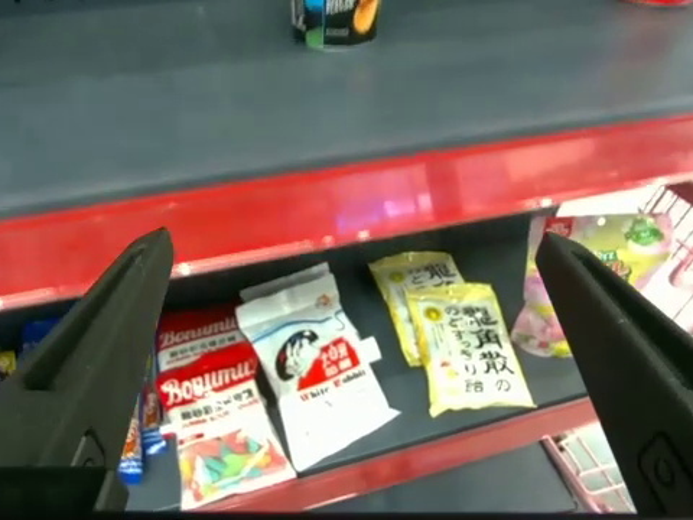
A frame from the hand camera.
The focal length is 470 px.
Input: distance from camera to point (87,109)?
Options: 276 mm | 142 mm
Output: 276 mm
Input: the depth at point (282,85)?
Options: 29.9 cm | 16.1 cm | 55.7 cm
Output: 29.9 cm
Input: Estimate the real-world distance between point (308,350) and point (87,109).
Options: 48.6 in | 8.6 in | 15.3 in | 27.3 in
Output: 15.3 in
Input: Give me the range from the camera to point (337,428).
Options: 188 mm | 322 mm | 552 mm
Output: 552 mm
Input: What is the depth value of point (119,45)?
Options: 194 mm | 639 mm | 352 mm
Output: 352 mm
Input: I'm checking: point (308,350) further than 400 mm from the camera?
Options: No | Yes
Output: Yes
